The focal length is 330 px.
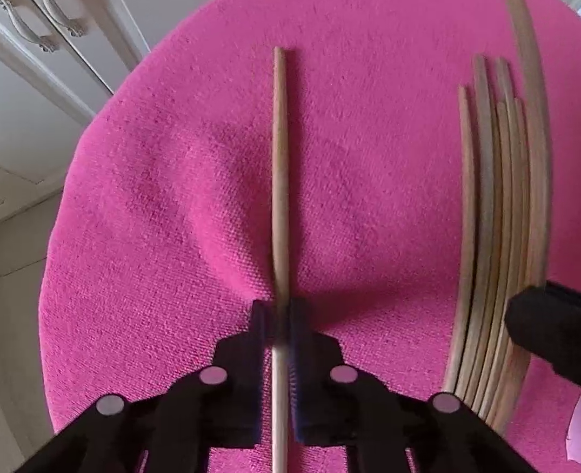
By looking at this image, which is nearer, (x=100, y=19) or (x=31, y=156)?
(x=100, y=19)

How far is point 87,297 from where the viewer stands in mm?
120

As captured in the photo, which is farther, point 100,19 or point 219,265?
point 100,19

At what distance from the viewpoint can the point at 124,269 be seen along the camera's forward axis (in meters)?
0.122

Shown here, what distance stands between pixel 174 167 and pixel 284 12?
9.5 cm

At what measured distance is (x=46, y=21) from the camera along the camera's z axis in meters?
0.266

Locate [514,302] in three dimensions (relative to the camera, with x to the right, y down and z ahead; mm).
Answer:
(71, 21, 87)

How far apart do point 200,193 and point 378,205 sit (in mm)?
71

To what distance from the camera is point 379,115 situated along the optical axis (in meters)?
0.134

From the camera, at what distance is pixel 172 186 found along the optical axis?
0.414 feet

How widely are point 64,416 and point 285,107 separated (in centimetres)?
17.5

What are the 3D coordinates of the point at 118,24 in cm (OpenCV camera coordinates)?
(-23.3, -29.0, 34.1)

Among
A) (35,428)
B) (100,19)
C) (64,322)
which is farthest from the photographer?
(35,428)

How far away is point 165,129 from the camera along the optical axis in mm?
128

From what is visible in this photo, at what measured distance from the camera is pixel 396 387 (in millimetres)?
123

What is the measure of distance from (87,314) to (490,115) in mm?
208

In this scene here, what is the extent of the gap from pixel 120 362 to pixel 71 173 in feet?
0.286

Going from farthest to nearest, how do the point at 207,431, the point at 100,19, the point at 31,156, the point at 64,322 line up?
the point at 31,156, the point at 100,19, the point at 64,322, the point at 207,431

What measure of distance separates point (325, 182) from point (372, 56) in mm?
69

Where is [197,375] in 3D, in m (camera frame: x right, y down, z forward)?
(-0.024, 0.036, 0.078)

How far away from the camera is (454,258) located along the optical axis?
129 millimetres

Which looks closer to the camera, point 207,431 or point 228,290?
point 207,431

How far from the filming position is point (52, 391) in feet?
0.375
